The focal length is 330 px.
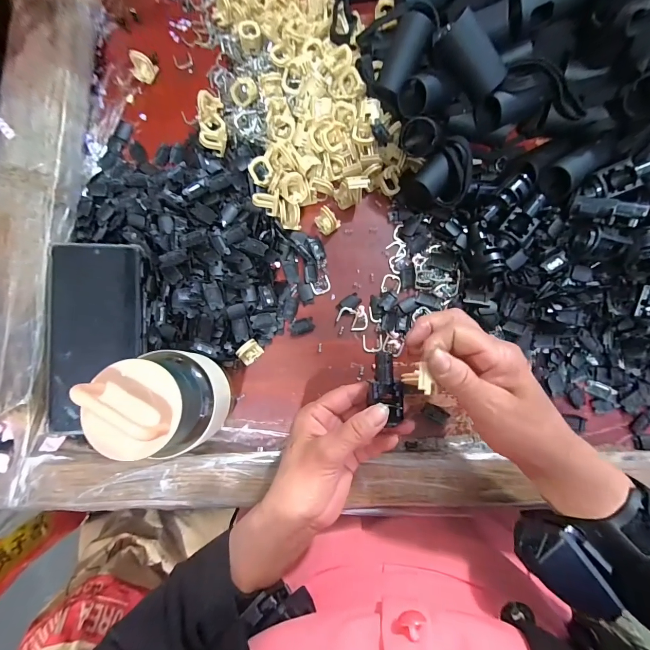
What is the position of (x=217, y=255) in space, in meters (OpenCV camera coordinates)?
(-0.095, -0.062, 0.293)

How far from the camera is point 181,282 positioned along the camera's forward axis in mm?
286

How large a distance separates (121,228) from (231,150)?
0.128m

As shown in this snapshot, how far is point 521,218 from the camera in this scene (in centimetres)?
30.8

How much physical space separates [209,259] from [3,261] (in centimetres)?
17.8

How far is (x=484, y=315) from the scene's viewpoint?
0.301 metres

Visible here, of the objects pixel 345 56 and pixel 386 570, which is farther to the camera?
pixel 345 56

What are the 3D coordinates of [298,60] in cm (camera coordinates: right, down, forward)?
(-2.6, -25.3, 31.5)

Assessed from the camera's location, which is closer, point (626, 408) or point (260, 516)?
point (260, 516)

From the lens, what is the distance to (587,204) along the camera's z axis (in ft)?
0.907

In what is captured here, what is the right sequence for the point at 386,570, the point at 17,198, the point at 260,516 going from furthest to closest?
the point at 17,198 > the point at 386,570 > the point at 260,516

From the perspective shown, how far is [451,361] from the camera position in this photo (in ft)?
0.707

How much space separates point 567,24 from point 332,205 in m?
0.241

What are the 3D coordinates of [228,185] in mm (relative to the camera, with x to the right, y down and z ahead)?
(-90, -129, 304)

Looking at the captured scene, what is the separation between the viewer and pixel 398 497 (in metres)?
0.284

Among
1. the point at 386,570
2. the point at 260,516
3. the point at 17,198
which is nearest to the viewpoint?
the point at 260,516

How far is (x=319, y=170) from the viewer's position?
31.6 cm

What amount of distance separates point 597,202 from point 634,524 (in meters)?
0.237

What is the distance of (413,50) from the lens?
298 millimetres

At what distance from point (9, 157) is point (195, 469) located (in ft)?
1.064

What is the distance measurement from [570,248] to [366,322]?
191mm

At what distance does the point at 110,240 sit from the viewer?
1.001ft
